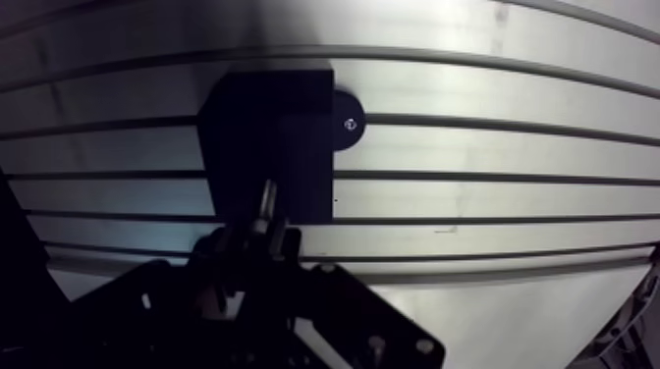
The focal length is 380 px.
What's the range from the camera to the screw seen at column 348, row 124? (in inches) 10.1 in
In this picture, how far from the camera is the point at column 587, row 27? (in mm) 209 mm
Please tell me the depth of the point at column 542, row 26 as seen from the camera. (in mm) 214 mm
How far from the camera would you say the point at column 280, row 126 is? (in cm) 19.3 cm
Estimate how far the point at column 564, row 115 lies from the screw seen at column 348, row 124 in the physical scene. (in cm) 17.8 cm
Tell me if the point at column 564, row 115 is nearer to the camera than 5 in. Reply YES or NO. NO
